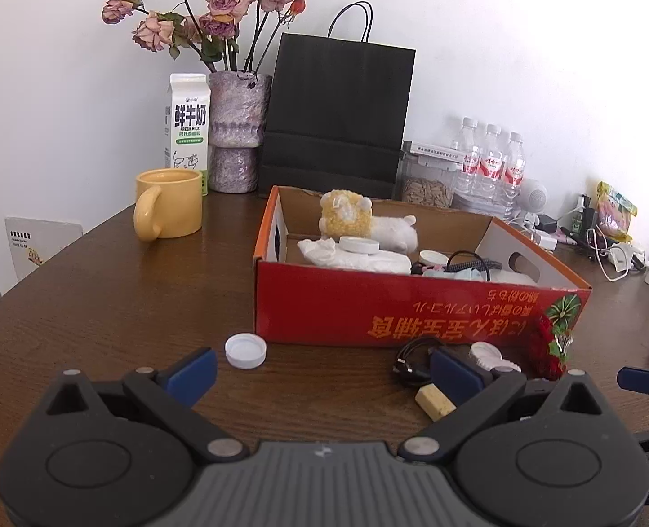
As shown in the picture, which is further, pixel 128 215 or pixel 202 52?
pixel 202 52

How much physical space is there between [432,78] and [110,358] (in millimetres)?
739

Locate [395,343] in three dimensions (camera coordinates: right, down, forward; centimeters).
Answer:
(5.7, 6.4, 26.0)

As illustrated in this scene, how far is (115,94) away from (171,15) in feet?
0.974

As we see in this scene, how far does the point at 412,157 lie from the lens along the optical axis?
0.582 m

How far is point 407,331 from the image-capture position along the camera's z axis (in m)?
0.255

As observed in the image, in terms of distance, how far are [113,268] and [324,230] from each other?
0.239 metres

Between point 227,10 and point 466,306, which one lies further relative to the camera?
point 227,10

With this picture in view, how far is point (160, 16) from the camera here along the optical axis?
393 mm

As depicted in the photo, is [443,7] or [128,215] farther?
[443,7]

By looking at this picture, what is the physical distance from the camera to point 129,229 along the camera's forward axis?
16.31 inches

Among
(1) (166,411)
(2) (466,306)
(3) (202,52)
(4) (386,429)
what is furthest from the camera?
(3) (202,52)

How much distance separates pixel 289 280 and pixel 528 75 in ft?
2.538

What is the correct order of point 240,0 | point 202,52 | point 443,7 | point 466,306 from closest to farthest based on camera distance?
1. point 466,306
2. point 240,0
3. point 202,52
4. point 443,7

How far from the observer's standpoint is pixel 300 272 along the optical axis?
0.732 ft

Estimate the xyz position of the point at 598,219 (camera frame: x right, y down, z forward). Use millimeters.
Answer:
(751, -124, 689)

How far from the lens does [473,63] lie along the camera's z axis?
1.958ft

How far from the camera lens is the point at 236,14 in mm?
421

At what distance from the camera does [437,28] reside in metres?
0.568

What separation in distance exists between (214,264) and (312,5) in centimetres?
59.0

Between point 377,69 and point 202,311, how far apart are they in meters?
0.507

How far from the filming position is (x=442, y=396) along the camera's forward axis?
0.205 metres

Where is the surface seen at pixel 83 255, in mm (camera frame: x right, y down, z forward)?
(-294, -11, 334)
